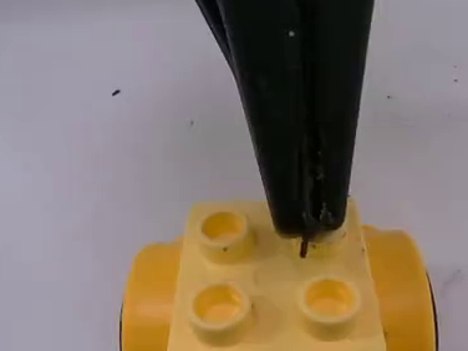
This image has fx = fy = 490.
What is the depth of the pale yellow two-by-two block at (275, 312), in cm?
8.0
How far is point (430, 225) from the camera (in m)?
0.14
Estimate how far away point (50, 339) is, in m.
0.12
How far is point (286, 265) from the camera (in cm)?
8.4
